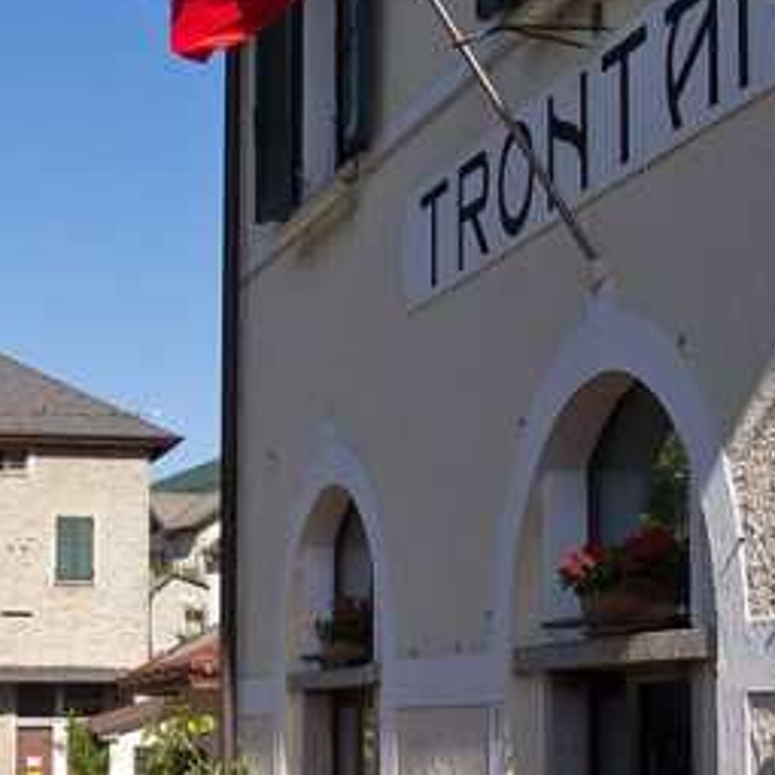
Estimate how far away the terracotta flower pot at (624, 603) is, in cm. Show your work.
Edges: (580, 612), (679, 600)
Physical size ≈ 29.7 cm
Apparent size = √((679 - 580)² + (612 - 600)²) = 100 px
Focal length ≈ 2170 px
Distance = focal length × physical size / apparent size = 2170 × 29.7 / 100 = 644.5 cm
